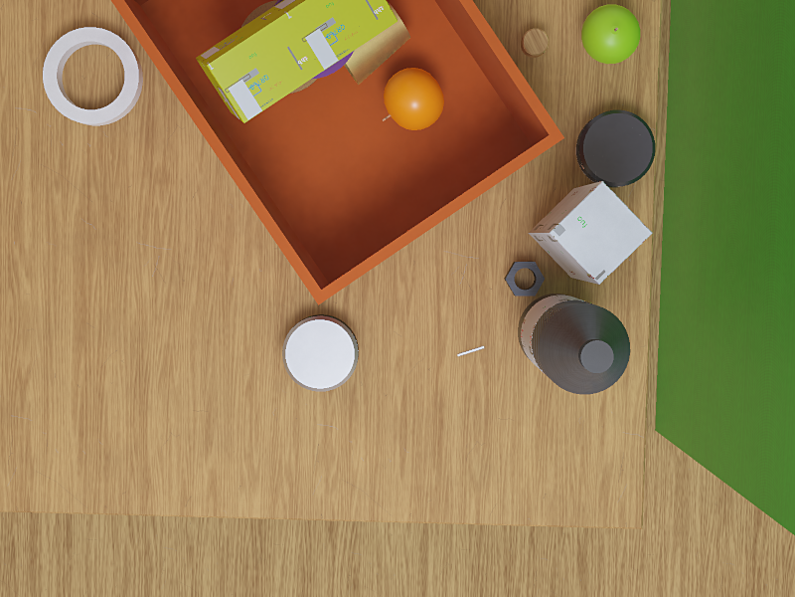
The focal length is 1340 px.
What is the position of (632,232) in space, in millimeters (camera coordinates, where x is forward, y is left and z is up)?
(1309, -230, 65)

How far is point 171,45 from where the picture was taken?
4.939 ft

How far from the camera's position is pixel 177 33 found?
1.505m

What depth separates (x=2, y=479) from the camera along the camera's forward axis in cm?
153.2

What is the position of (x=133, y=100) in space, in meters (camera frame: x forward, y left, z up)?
(1.495, 0.295, 0.221)

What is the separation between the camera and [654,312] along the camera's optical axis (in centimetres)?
240.7

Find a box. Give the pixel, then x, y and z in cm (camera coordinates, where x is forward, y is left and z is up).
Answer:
(590, 233), at (130.9, -18.9, 6.4)

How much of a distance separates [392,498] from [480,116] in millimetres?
447

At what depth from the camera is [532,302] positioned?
1.515 meters

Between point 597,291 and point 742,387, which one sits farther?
point 742,387

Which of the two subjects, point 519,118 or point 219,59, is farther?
point 519,118

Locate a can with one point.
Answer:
(320, 352)

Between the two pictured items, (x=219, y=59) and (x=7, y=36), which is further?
(x=7, y=36)

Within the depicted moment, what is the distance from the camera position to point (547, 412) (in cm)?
152.9

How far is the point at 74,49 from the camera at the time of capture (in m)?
1.499

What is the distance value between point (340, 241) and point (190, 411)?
0.260 meters

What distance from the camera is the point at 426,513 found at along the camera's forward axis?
5.035ft

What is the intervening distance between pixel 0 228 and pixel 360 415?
1.513 feet

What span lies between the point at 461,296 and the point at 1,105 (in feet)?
1.850
